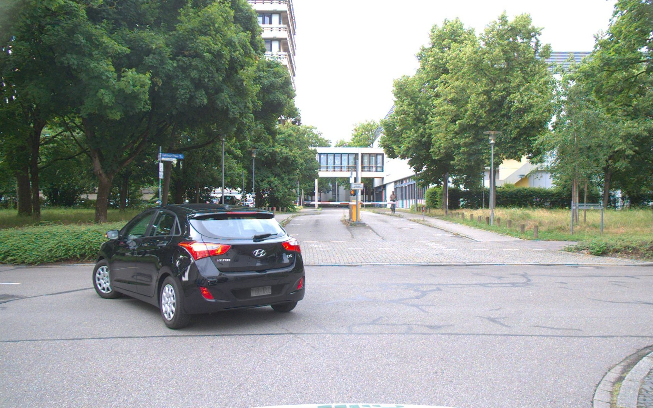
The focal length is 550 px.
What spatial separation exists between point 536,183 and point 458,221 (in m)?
28.0

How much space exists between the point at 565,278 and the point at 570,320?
423 centimetres

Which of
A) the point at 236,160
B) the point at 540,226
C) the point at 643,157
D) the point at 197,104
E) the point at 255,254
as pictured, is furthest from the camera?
the point at 236,160

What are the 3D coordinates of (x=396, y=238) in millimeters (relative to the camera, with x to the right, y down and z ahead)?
(2429, 1349, 20523)

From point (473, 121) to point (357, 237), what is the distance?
15.2 meters

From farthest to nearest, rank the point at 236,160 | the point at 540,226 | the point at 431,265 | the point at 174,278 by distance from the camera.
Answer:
the point at 236,160
the point at 540,226
the point at 431,265
the point at 174,278

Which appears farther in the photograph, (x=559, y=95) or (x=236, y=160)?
(x=236, y=160)

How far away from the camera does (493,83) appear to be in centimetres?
3409

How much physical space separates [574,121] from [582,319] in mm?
18599

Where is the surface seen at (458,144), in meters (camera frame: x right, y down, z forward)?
(7.87, -3.32, 34.10)

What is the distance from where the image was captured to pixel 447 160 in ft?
130

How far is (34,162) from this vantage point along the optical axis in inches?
1046

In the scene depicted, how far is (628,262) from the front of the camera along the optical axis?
14.7m

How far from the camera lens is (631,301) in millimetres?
8627

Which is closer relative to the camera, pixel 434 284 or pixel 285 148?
pixel 434 284

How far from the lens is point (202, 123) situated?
1011 inches

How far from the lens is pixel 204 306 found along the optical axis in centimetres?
607

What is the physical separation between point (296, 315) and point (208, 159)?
37.5m

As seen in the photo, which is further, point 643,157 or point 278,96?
point 643,157

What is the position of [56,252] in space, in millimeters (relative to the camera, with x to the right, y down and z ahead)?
(-6942, 1239, 13857)

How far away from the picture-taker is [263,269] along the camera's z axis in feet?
21.3

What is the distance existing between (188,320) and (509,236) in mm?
17118

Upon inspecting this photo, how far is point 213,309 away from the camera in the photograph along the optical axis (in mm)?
6265
